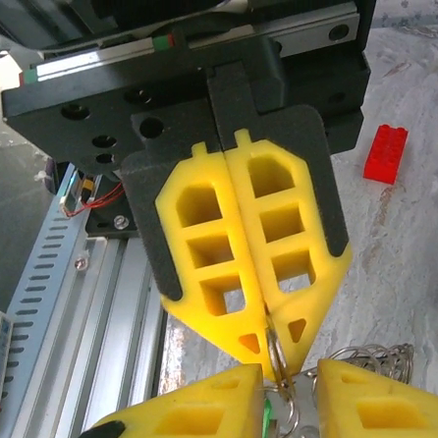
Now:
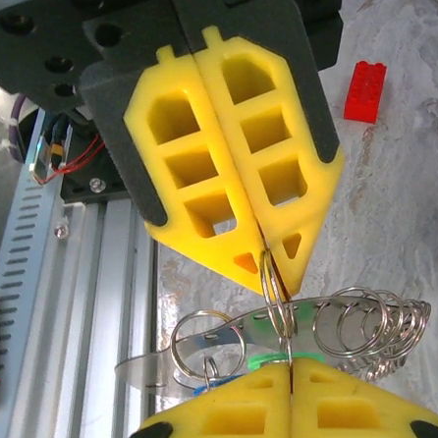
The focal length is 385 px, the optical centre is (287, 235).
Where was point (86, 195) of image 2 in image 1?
[109, 231]
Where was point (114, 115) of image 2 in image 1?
[147, 198]
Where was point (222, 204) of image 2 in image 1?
[235, 283]
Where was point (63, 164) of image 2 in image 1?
[92, 199]
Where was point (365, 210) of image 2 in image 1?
[378, 270]
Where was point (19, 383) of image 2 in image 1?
[19, 413]
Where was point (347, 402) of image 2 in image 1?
on the gripper
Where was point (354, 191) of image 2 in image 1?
[368, 250]
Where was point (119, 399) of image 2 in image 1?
out of view
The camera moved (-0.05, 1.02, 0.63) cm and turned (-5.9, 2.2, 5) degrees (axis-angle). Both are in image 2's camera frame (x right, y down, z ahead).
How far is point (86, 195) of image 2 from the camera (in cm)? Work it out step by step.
Same point in image 1: (109, 231)
Lens distortion: small
With the camera's turn undone = (109, 231) rotated by (5.9, -2.2, -5) degrees = (88, 207)
Shift in y = 207 − 195 = 12 px
Pixels from centre = 207 − 235 = -28 px
Depth = (focal length × move down − pixels from centre × move ahead) ÷ shift = (385 × 1.02 − (-28) × 0.63) ÷ 12 = (392.7 − (-17.64)) ÷ 12 = 410.34 ÷ 12 = 34.2 cm
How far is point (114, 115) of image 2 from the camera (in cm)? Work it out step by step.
Same point in image 1: (147, 198)
Lens distortion: small
With the camera's turn undone = (147, 198) rotated by (5.9, -2.2, -5) degrees = (123, 170)
Shift in y = 170 − 115 = 55 px
Pixels from centre = 170 − 235 = -65 px
Depth = (focal length × move down − pixels from centre × move ahead) ÷ shift = (385 × 1.02 − (-65) × 0.63) ÷ 55 = (392.7 − (-40.95)) ÷ 55 = 433.65 ÷ 55 = 7.9 cm
